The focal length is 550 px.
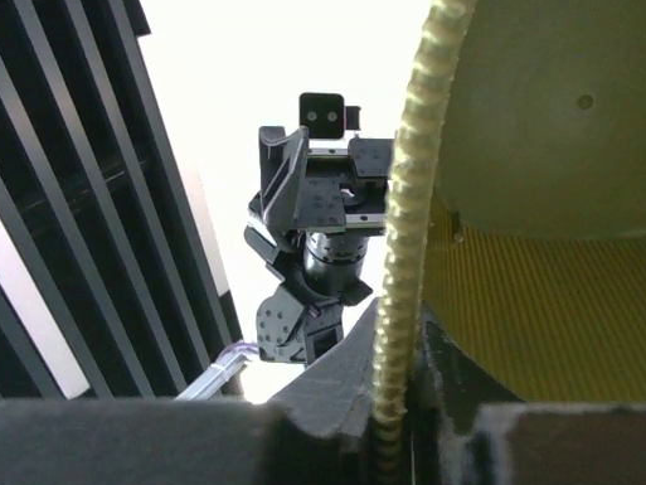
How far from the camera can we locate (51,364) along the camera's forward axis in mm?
2297

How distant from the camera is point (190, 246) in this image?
108.89 inches

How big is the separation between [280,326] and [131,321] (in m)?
2.28

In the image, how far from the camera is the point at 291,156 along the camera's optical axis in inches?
14.92

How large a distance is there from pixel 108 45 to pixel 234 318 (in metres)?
1.53

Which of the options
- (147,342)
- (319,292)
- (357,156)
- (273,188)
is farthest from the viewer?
(147,342)

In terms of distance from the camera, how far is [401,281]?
8.0 centimetres

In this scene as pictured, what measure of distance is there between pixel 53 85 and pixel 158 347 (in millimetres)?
1274

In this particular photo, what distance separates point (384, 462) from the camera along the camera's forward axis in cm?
8.3

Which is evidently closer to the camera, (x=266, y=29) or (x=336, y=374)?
(x=336, y=374)

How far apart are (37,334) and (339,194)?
2.13 m

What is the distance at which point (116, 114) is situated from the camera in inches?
88.86

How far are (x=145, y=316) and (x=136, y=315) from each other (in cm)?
4.1

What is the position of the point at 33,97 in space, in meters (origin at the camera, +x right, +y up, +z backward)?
(-0.982, 0.498, -2.024)

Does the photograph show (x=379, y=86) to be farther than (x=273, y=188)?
Yes

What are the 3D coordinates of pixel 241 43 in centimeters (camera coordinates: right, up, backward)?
(-10.7, 26.7, -75.5)

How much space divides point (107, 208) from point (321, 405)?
7.898ft

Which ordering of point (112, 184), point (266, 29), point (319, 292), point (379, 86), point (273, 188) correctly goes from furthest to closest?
point (112, 184)
point (266, 29)
point (379, 86)
point (319, 292)
point (273, 188)

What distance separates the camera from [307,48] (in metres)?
0.68

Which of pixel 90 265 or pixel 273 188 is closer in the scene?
pixel 273 188

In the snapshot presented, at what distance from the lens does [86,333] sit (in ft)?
7.98

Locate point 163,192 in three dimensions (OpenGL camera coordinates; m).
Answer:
(-0.702, 0.225, -2.565)

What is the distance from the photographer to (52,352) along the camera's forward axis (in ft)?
7.51
